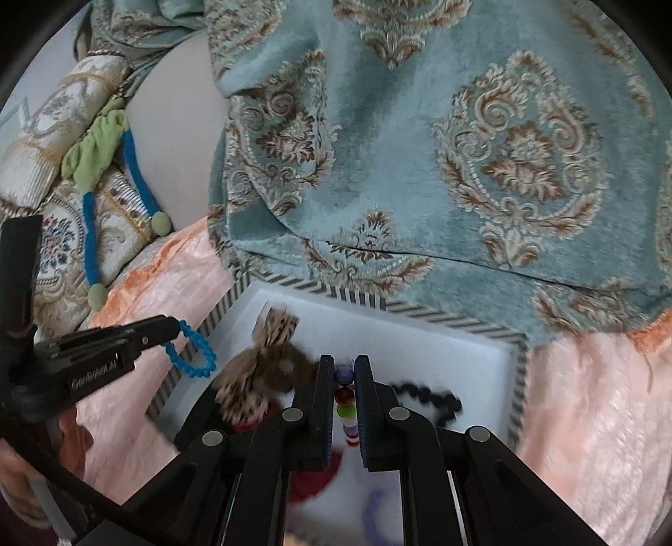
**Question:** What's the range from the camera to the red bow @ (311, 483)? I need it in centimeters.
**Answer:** 16.5 cm

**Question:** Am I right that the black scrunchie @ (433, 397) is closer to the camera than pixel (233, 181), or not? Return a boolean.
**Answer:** true

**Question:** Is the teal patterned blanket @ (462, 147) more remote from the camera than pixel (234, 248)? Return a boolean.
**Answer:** false

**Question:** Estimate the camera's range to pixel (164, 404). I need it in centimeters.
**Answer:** 22.3 cm

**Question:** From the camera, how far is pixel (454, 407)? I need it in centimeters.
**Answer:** 18.8 cm

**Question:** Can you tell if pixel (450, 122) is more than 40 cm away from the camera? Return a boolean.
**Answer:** false

